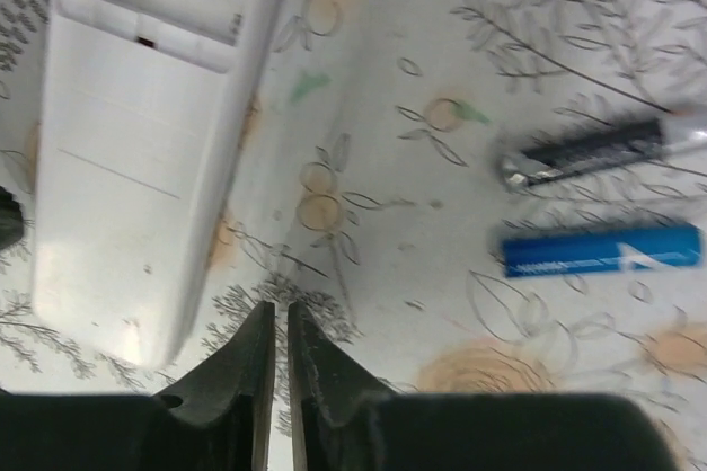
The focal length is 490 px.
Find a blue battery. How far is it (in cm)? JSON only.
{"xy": [601, 251], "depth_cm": 11.6}
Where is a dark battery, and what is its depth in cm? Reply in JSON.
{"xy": [607, 147], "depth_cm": 10.7}
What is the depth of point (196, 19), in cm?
12.8
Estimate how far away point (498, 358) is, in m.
0.143
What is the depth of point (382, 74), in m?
0.122
